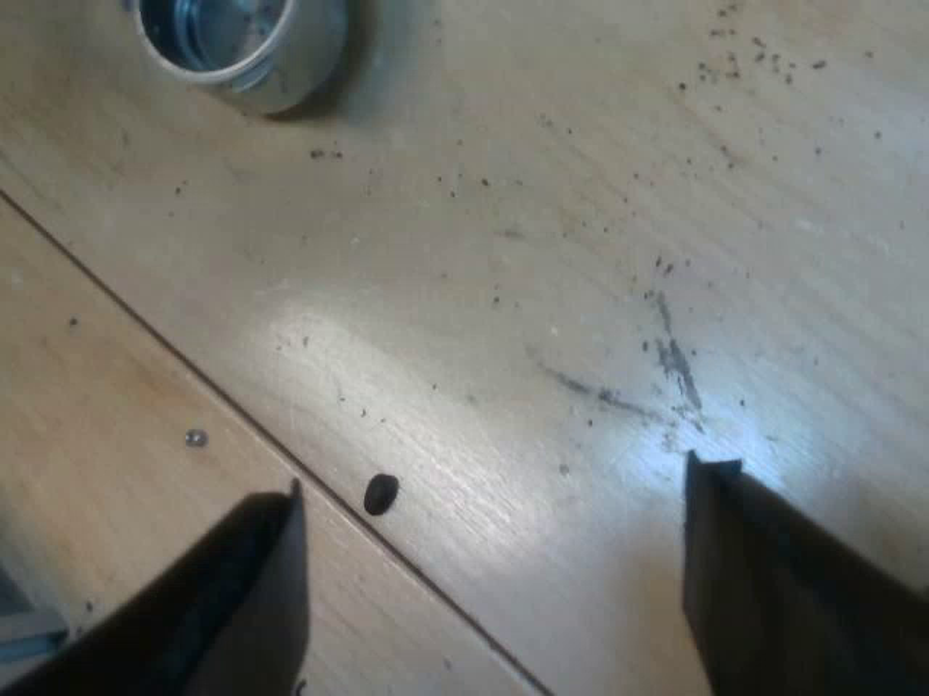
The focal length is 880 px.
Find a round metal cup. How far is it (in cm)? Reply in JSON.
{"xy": [240, 44], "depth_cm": 28.7}
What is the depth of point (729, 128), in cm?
23.3
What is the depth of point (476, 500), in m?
0.25
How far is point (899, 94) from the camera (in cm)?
21.8
